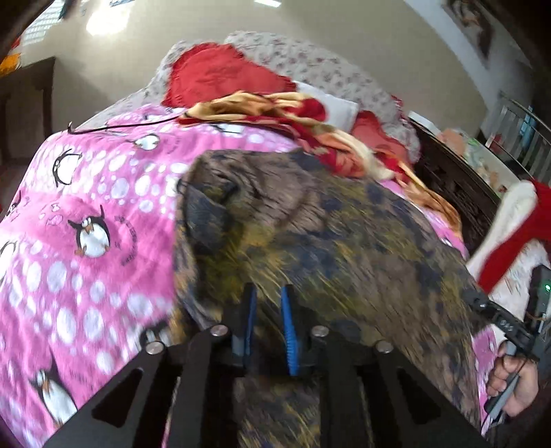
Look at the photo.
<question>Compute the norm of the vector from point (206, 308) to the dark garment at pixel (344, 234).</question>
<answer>154 millimetres</answer>
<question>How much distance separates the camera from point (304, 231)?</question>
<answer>195 millimetres</answer>
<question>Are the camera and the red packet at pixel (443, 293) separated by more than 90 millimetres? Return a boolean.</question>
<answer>Can't see any red packet</answer>
